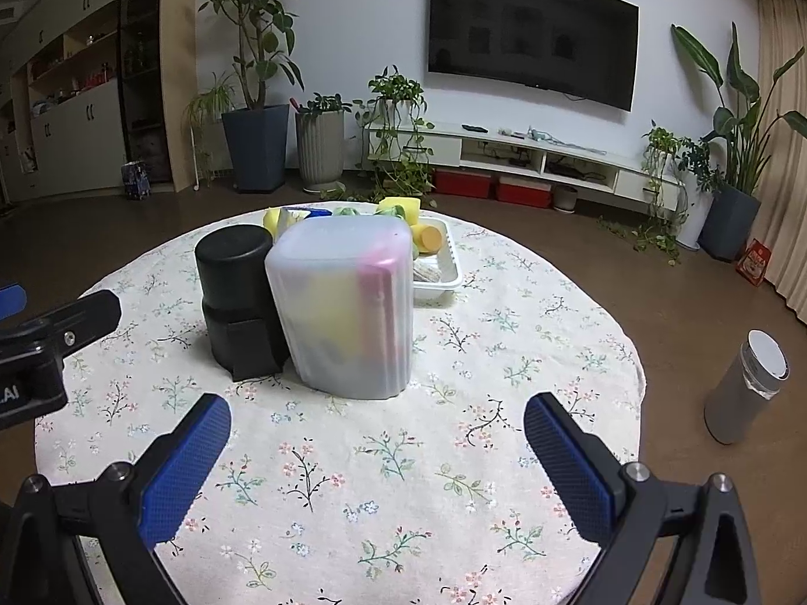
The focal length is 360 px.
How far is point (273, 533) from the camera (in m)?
0.189
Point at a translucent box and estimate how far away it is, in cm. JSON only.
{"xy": [342, 297], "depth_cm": 24.1}
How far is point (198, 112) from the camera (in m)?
1.996
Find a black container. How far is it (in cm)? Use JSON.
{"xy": [235, 286], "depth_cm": 26.7}
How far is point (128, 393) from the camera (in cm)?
27.2
